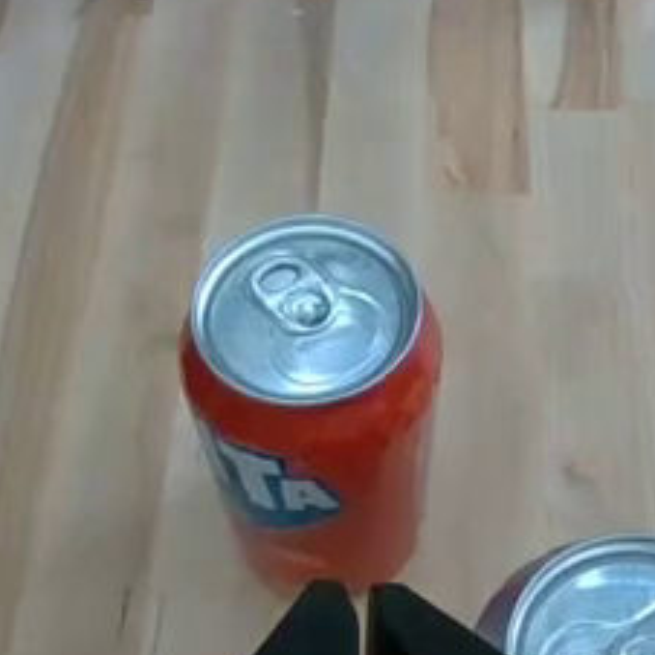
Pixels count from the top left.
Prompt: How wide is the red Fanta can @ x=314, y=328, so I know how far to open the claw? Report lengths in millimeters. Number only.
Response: 59

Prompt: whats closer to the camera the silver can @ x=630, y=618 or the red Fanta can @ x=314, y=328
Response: silver can

